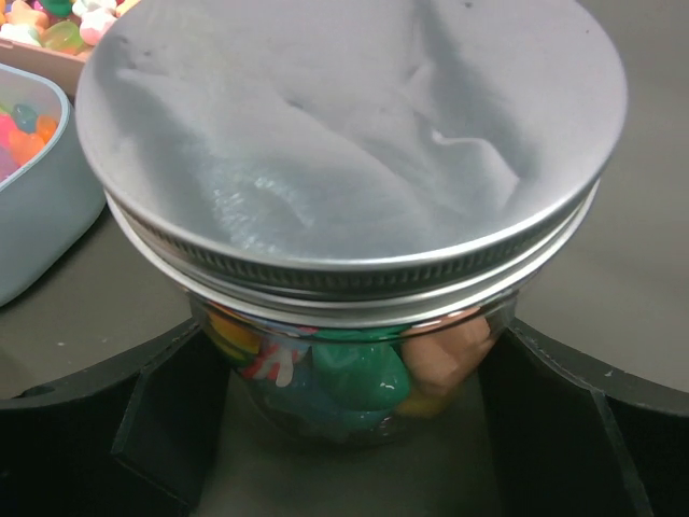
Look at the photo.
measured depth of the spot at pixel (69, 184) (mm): 155
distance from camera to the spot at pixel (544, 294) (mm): 140
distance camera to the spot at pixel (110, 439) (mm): 73
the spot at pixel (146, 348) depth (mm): 100
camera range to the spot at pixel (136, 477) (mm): 81
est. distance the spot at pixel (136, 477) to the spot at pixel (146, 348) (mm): 29
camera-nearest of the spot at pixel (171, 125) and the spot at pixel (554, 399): spot at pixel (171, 125)
